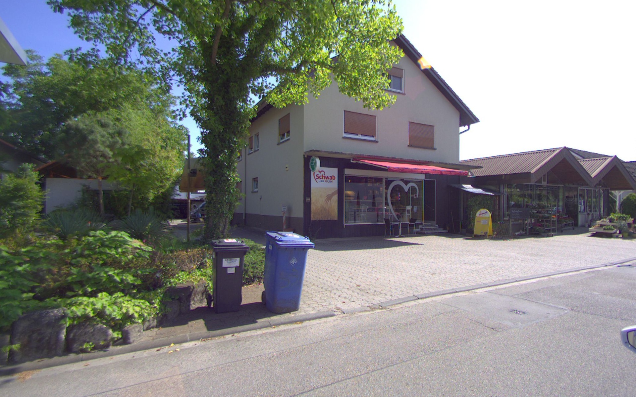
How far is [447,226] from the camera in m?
18.3

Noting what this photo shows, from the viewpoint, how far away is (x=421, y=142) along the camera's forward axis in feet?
57.8

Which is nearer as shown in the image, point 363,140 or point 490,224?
point 363,140

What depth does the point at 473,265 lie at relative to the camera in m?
8.52

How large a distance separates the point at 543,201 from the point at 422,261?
15.6m

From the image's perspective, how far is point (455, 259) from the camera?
31.8ft

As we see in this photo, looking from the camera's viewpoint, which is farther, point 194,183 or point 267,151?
point 267,151

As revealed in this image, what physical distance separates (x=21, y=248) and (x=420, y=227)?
16.0m

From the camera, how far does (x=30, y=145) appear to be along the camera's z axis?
2470 cm

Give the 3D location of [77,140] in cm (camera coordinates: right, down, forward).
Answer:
(-1179, -282, 1579)

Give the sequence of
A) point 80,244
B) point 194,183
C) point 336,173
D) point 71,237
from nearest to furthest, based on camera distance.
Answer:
point 80,244 → point 71,237 → point 194,183 → point 336,173

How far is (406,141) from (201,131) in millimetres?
11798

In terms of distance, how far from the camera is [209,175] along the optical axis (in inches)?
295

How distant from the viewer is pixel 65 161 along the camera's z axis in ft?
59.8

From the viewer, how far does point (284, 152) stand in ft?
51.7

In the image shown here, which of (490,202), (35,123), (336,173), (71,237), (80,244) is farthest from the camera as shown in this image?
(35,123)

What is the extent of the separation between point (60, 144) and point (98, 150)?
69.3 inches

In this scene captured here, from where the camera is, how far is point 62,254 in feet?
13.8

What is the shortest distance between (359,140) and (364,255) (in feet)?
23.6

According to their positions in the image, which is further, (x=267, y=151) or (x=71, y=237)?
(x=267, y=151)

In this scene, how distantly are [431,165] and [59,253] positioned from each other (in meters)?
14.7

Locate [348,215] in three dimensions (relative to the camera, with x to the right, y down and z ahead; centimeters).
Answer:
(150, 78, 1753)

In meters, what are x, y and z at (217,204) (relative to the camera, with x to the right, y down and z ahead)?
(-2.35, 0.09, 7.49)
